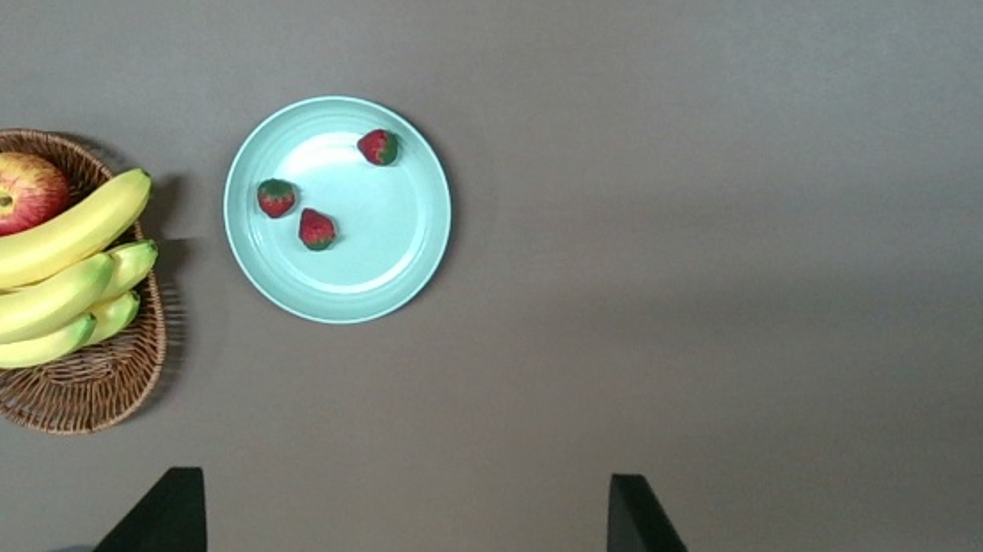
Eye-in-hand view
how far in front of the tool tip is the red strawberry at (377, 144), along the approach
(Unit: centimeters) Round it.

42 cm.

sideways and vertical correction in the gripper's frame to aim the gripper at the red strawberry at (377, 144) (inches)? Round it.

2 in to the left; 5 in up.

